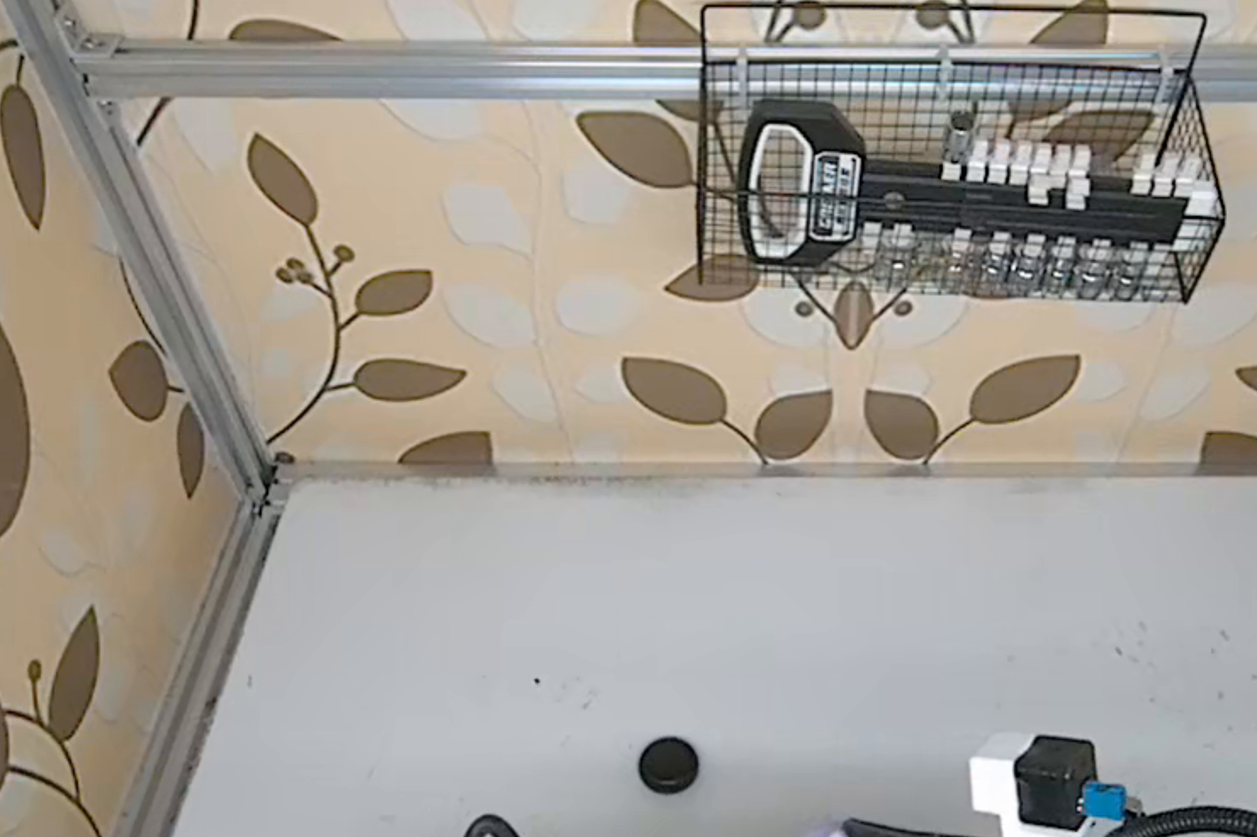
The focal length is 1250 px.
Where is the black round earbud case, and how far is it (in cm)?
(668, 764), 101.0 cm
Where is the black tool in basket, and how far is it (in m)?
(807, 192), 0.852 m
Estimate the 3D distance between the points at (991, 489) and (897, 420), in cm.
11.3
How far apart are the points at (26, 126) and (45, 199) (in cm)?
5.2
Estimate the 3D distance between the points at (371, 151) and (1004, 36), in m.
0.50
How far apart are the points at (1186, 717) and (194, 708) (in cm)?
85.6
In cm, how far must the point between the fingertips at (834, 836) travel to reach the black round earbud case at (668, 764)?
41.7
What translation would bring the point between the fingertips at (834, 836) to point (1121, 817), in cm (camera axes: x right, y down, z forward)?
11.3, -2.6, -9.6
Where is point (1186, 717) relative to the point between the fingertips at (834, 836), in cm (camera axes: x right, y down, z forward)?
31.9, -1.6, 44.6
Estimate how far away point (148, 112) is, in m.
0.98
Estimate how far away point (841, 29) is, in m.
0.92
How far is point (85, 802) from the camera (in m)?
0.99
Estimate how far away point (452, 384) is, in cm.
118.7
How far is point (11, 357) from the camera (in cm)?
89.8
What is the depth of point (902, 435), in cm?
123.8
